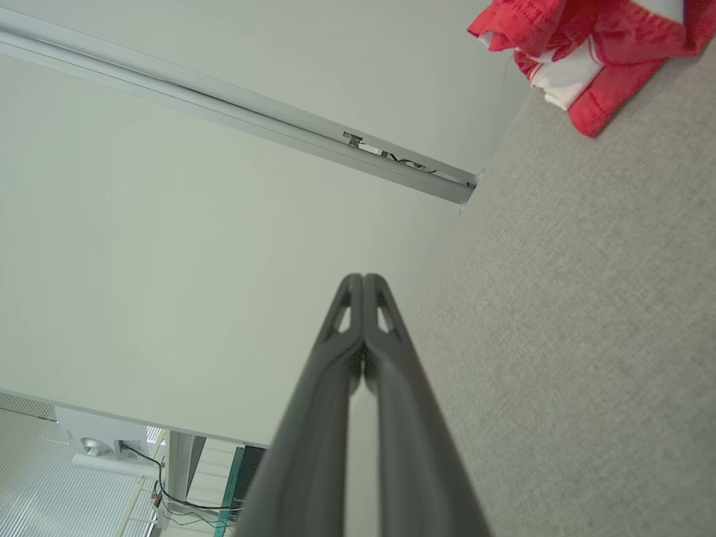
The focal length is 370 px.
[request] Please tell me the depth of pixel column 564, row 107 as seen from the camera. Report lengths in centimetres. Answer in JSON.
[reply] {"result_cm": 25.0}
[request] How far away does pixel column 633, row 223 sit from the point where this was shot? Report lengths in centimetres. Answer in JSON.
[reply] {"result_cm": 18.2}
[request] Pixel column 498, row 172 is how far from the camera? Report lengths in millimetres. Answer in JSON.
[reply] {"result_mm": 359}
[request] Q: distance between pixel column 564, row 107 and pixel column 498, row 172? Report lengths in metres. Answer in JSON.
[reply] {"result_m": 0.111}
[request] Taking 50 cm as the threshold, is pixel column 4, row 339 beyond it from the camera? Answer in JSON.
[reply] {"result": true}
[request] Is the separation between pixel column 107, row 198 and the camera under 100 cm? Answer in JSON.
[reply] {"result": true}
